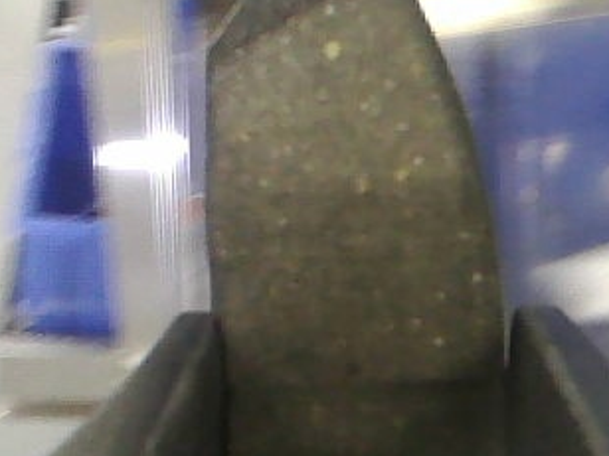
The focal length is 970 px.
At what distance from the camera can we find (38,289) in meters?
0.997

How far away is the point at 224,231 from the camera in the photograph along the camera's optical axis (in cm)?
11.3

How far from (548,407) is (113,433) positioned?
1.67 inches

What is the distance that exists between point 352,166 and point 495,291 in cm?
2.2

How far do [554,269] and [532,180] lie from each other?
0.252ft

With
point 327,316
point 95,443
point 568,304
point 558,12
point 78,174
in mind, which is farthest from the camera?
point 78,174

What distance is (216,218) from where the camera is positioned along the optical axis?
11.3 cm

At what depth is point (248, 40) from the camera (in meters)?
0.116

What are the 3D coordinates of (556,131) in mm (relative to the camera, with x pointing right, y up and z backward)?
(153, 58, -582)

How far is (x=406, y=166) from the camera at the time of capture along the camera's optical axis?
11.0cm

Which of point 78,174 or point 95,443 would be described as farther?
point 78,174

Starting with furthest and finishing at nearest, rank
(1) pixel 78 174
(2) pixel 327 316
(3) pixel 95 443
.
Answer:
1. (1) pixel 78 174
2. (2) pixel 327 316
3. (3) pixel 95 443

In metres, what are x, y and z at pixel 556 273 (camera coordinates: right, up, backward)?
(0.122, -0.022, -0.470)

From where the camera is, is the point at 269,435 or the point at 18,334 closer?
the point at 269,435

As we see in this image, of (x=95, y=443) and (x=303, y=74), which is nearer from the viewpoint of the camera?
(x=95, y=443)

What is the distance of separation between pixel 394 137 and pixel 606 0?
0.682m

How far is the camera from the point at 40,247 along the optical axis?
0.961 m

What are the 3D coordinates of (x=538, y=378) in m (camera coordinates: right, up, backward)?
(0.025, -0.016, -0.104)

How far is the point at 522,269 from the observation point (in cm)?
47.3

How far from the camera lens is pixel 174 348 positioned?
0.107m

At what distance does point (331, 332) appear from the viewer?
0.112 meters
